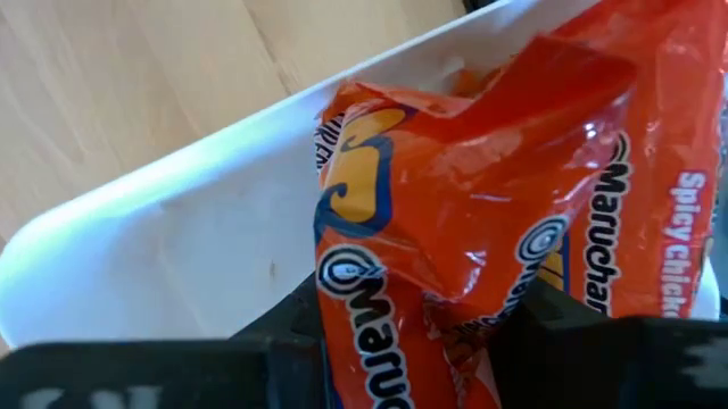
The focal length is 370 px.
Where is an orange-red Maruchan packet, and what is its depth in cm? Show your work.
Pixel: (461, 175)
Endpoints: (316, 211), (561, 232)
Size in pixels = √((561 - 316)² + (232 - 211)²) = 246 px
Real size ≈ 4.0 cm
Distance from the camera = focal length · real size / size in pixels = 370 · 4.0 / 246 = 6.0 cm
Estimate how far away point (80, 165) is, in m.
0.16
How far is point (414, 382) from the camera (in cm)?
6.5
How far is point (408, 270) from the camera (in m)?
0.06
